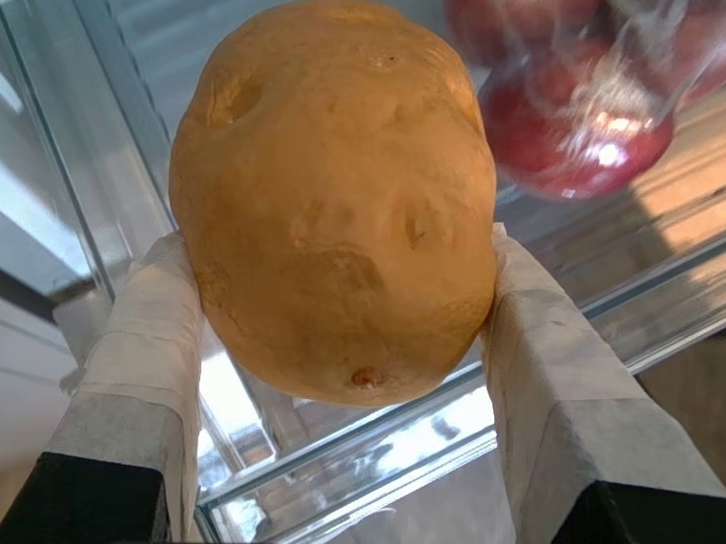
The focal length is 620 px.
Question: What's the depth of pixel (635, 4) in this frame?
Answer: 30.1 centimeters

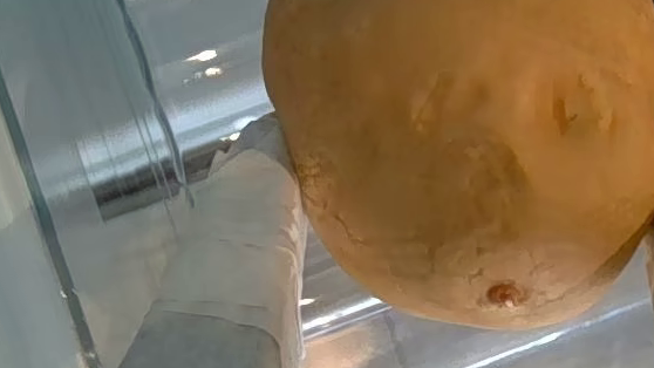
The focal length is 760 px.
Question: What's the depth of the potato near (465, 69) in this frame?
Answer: 10.3 centimeters

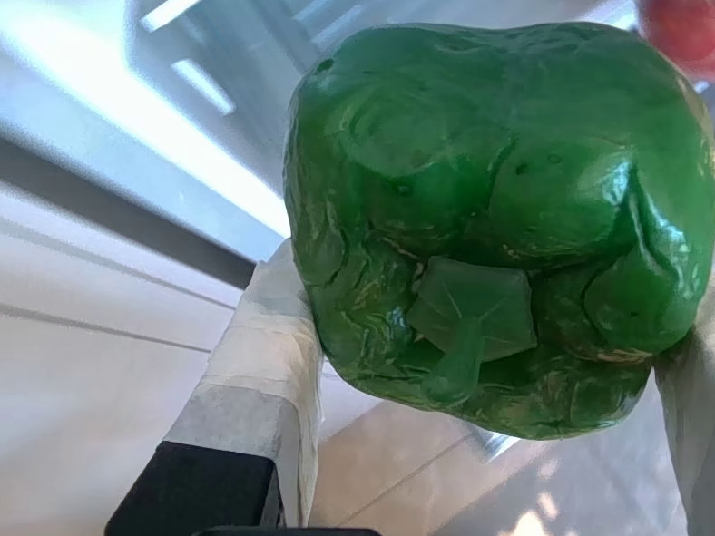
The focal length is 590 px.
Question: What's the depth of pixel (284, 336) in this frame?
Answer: 9.3 centimeters

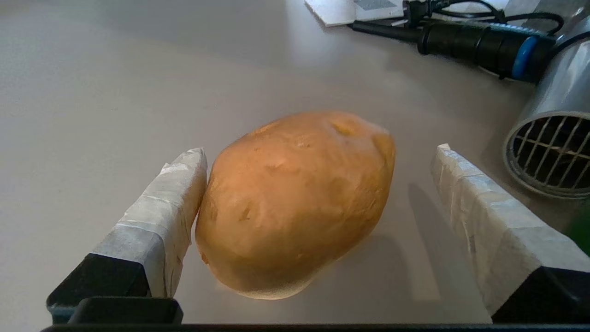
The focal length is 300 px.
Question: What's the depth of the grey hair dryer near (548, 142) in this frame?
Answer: 15.6 centimeters

